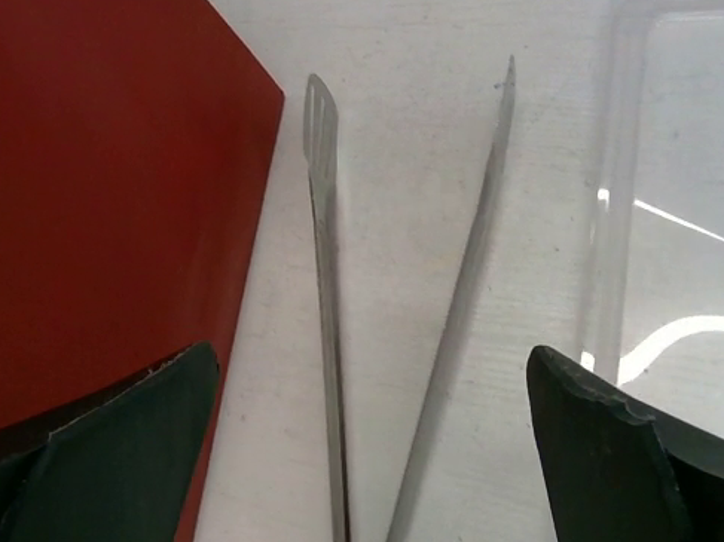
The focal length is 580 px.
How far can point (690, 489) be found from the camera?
2.65 inches

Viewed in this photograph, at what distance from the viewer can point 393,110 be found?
0.35m

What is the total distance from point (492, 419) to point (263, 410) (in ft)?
0.40

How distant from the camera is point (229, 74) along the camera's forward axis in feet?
1.03

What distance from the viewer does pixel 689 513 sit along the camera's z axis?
0.07m

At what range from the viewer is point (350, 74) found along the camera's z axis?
366 millimetres

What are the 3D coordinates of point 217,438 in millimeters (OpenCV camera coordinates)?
(-78, 92, 318)

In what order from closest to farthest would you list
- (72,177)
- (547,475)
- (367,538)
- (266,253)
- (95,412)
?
(95,412)
(547,475)
(72,177)
(367,538)
(266,253)

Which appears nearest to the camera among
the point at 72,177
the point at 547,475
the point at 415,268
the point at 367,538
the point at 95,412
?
the point at 95,412

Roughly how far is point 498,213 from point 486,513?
0.487ft

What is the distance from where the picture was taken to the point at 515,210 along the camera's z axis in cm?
30.0

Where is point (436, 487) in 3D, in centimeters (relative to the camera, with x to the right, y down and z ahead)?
(3.5, 10.3, 27.0)

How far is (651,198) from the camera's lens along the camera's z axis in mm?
277

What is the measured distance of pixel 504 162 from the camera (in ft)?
1.02

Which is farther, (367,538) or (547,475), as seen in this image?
(367,538)

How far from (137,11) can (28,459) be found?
22.1cm

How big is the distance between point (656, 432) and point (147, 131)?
23.5 centimetres

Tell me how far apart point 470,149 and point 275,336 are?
0.490 feet

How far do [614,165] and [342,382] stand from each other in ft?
0.58

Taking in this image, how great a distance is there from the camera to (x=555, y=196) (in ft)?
0.97

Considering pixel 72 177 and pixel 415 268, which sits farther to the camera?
pixel 415 268

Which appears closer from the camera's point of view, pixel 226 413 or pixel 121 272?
pixel 121 272

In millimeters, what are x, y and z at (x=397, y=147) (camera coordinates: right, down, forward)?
(21, -71, 337)
